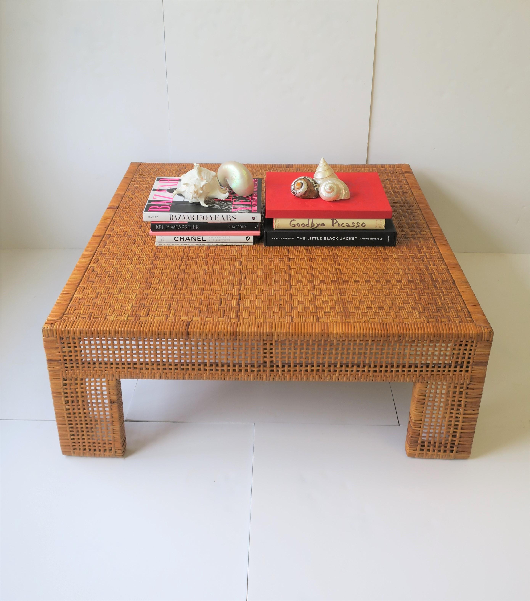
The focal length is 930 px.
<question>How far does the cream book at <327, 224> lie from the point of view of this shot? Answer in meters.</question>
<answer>about 2.59 meters</answer>
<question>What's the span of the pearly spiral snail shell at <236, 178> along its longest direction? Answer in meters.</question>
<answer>about 0.12 meters</answer>
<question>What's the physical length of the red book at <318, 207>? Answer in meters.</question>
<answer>about 0.34 meters</answer>
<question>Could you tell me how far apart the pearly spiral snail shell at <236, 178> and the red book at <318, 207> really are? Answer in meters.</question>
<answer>about 0.26 meters</answer>
